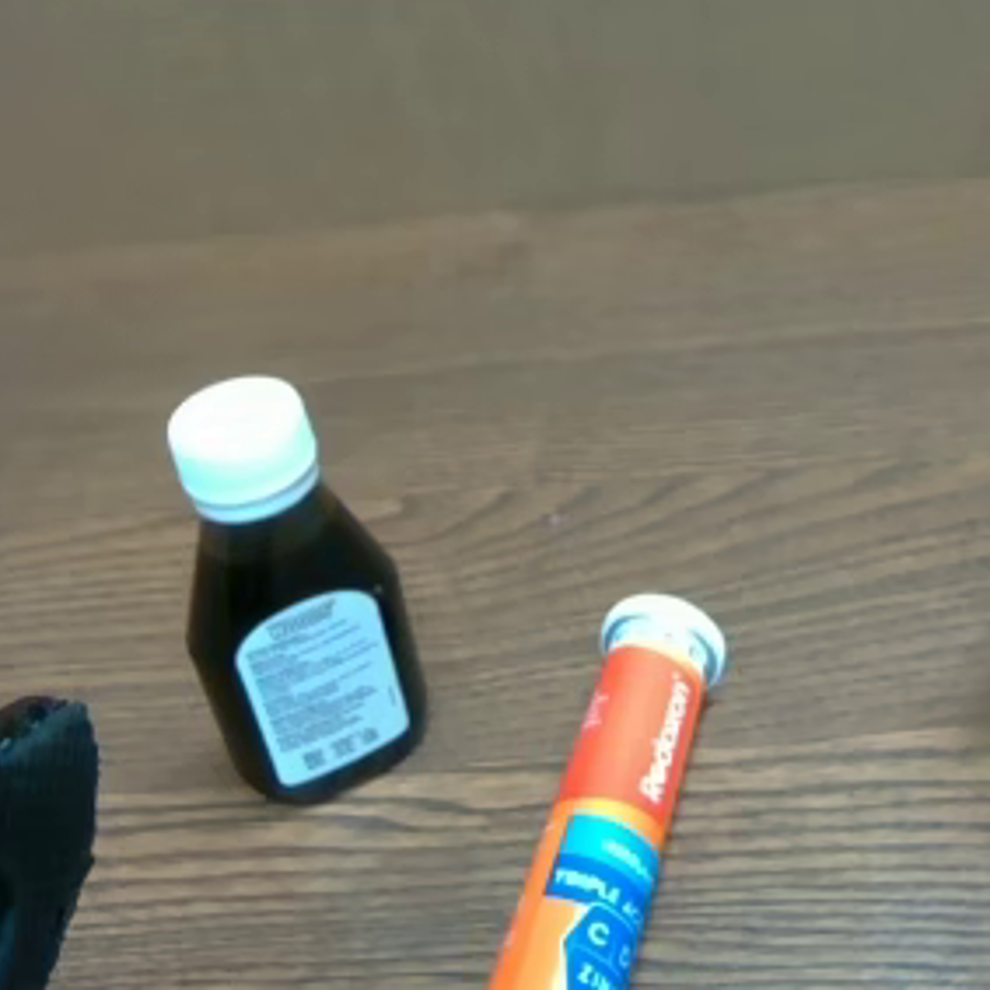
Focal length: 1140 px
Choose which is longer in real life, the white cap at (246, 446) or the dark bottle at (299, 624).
The dark bottle.

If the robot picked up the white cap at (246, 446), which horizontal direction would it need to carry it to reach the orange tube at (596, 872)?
Right.

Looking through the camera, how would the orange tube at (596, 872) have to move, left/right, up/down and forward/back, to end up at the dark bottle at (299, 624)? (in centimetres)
Left: 7 cm, up: 5 cm, forward: 3 cm.

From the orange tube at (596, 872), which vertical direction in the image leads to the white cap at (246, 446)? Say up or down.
Up.

